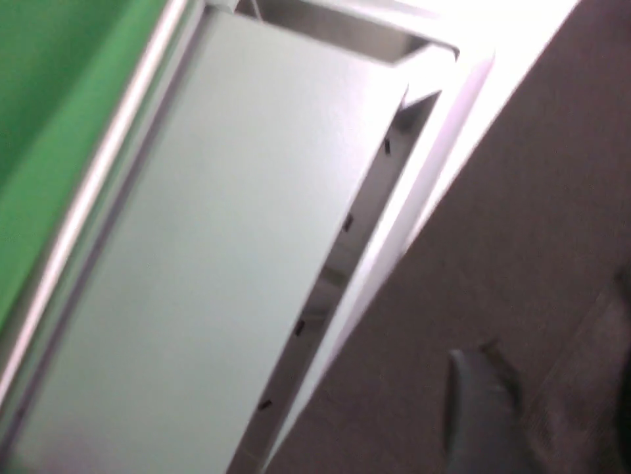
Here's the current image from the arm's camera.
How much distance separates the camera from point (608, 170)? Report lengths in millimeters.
about 157 millimeters

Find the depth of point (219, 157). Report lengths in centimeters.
about 21.1 centimeters

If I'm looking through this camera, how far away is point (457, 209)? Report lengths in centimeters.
about 17.1 centimeters

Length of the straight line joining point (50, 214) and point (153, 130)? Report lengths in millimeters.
about 51 millimeters

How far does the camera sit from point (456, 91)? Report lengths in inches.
about 7.3 inches

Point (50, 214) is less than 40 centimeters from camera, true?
yes

